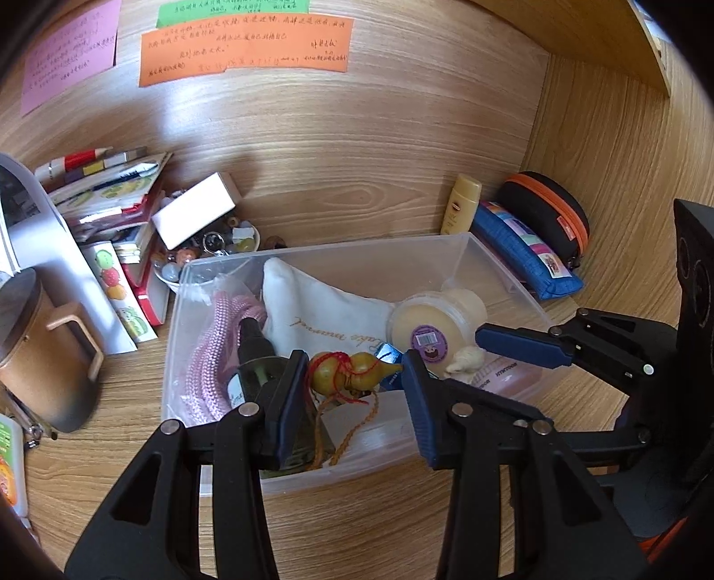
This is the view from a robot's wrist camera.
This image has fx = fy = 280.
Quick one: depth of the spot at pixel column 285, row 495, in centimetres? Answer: Roughly 13.6 centimetres.
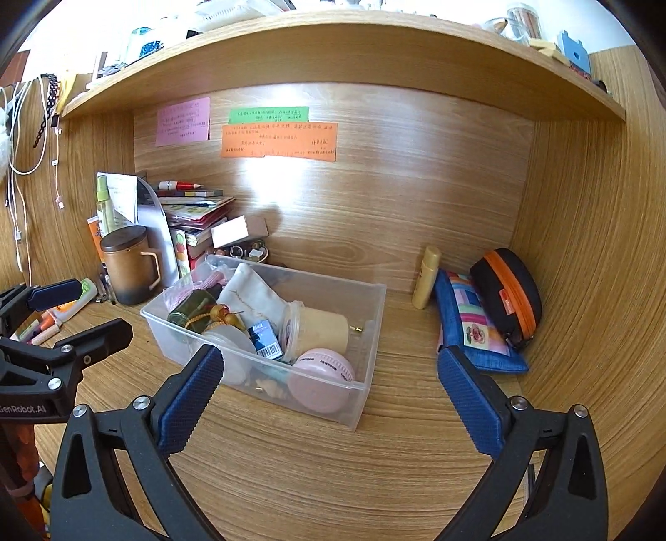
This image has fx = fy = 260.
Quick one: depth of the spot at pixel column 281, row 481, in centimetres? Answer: Roughly 16.8 centimetres.
